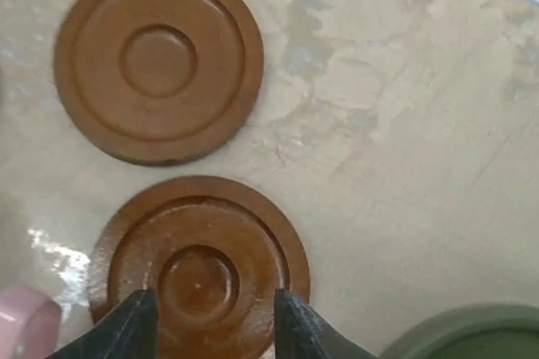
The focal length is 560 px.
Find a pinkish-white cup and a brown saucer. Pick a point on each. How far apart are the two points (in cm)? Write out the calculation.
Pinkish-white cup: pixel (16, 334), depth: about 18.4 cm
Brown saucer: pixel (158, 64), depth: about 29.2 cm
Difference in the image plane: about 12.7 cm
Depth difference = 29.2 - 18.4 = 10.8 cm
Straight-line distance = sqrt(difference in the image plane^2 + depth difference^2) = sqrt(12.7^2 + 10.8^2) = 16.7 cm
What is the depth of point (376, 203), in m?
0.291
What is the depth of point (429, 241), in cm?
28.9
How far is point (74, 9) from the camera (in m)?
0.291
